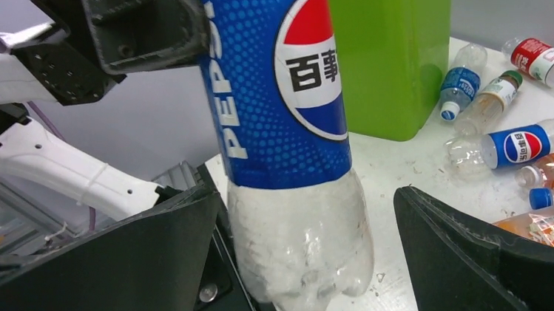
How far ahead of the fingertips is the Pepsi bottle at (506,148), measured along the gripper's pointing direction in mm?
around 230 millimeters
The Pepsi bottle at (506,148) right of the gripper? Return a boolean.
true
hmm, the cap at (541,196)... left of my hand or right?
right
